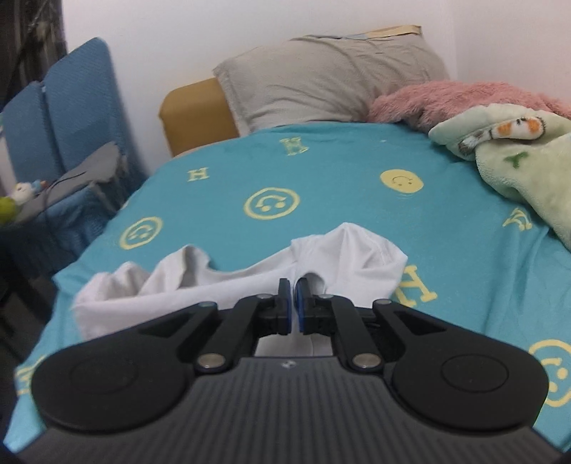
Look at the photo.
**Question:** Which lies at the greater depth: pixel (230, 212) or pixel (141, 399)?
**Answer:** I'd go with pixel (230, 212).

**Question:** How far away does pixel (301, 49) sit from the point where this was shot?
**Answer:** Its depth is about 618 millimeters.

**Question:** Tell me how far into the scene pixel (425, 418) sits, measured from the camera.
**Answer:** Around 37 millimeters.

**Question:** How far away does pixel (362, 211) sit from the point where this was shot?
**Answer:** Its depth is about 322 millimeters.

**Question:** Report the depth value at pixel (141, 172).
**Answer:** Maybe 929 millimeters.

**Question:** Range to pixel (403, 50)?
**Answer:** It's 619 millimeters away.

